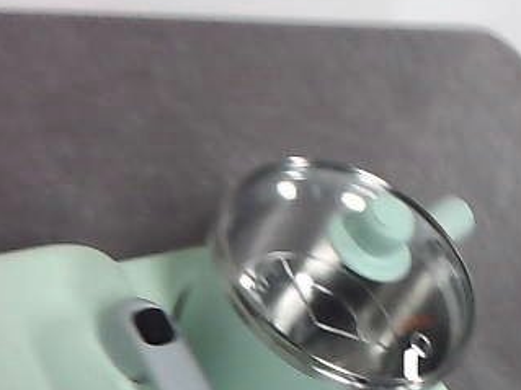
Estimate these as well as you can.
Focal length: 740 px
| the steamer distance from lens | 37.1 cm. |
| breadth of the lid | 15.4 cm. |
| the lid distance from viewpoint | 39.6 cm. |
